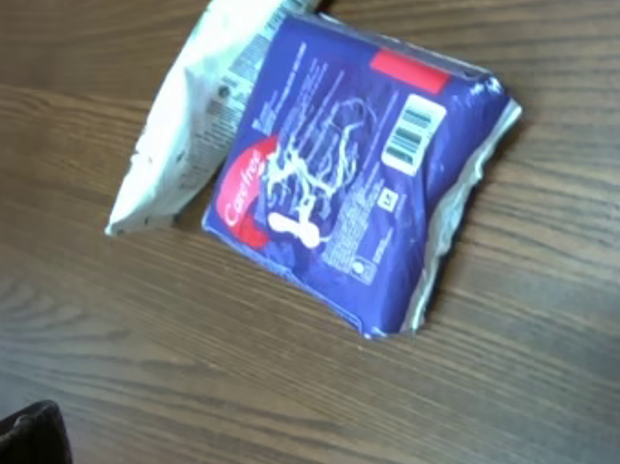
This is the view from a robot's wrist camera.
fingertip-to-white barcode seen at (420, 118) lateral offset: 1.1 inches right.
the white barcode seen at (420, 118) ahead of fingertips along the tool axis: 7.2 inches.
